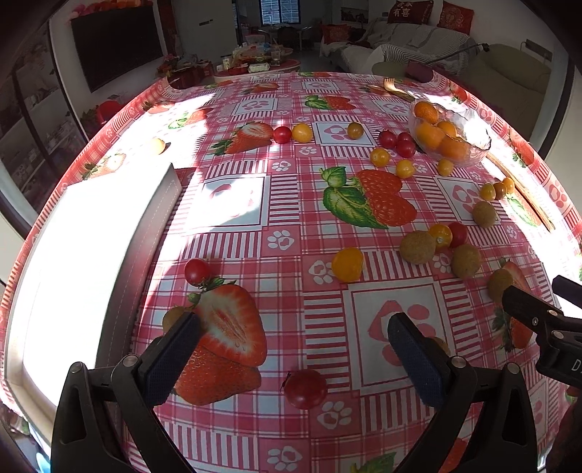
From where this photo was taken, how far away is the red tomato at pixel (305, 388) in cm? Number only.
9.7

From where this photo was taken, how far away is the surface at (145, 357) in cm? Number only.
6.4

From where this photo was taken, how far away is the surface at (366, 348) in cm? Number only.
12.1

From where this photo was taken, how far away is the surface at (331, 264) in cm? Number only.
14.3

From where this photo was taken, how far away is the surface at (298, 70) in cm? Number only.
144.9

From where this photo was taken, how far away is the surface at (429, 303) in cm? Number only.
13.3

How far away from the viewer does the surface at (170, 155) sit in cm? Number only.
25.5

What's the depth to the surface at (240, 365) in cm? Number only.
11.9

